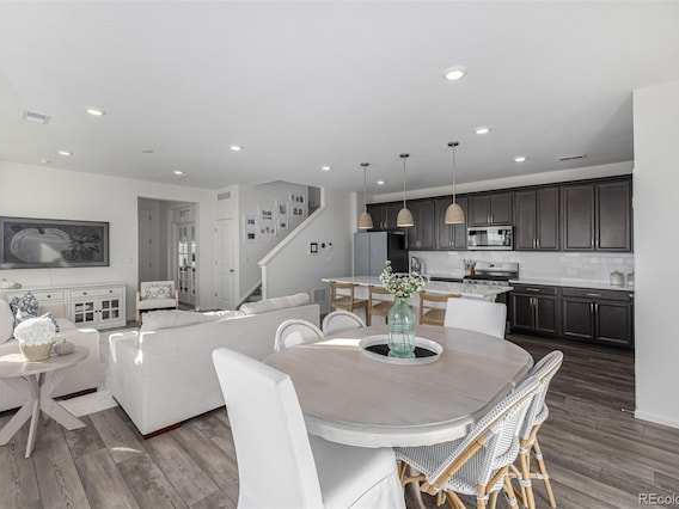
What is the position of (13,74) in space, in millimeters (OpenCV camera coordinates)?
(-2329, -1287, 2374)

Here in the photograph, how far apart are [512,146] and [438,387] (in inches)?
145

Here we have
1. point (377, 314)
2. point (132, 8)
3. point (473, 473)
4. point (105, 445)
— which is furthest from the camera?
point (377, 314)

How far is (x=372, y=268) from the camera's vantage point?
7.07 meters

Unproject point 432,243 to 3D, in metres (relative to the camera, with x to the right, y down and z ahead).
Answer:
(1.80, -0.22, 6.60)

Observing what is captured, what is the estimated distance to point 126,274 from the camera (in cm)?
609

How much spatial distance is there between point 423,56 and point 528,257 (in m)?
4.63

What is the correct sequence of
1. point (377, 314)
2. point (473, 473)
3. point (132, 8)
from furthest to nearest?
1. point (377, 314)
2. point (132, 8)
3. point (473, 473)

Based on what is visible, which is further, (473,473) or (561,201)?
(561,201)

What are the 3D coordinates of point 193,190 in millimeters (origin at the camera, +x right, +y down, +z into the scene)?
(-3037, -1327, 6950)

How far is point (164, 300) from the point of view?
20.1 feet

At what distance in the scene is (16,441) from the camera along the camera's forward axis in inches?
92.6

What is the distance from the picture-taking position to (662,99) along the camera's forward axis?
2.65m

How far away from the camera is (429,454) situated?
4.84ft

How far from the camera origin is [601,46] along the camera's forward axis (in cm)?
213

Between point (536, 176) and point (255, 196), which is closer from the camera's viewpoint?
point (536, 176)

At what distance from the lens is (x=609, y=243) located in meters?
4.79

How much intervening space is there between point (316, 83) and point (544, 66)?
160 cm

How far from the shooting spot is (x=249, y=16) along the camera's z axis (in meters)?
1.80

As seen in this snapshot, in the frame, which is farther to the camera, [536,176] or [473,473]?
[536,176]

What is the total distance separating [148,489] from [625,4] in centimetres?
367

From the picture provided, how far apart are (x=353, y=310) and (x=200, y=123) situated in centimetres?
307

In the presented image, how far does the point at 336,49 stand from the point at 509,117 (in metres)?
2.01
